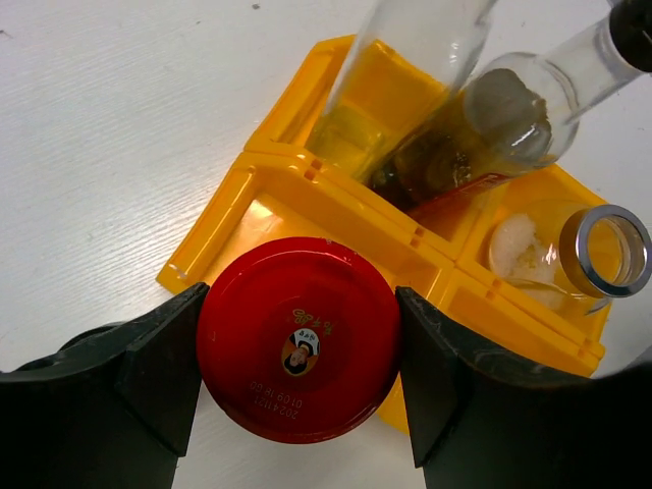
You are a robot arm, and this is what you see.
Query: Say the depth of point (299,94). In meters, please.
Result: Close to 0.321 m.
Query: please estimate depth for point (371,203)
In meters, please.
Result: It's roughly 0.285 m from the lens.
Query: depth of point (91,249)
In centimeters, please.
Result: Its depth is about 30.9 cm.
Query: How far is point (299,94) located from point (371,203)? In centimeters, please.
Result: It's about 11.2 cm.
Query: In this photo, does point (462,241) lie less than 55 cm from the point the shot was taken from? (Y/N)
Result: Y
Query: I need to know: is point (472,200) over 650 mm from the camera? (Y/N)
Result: N
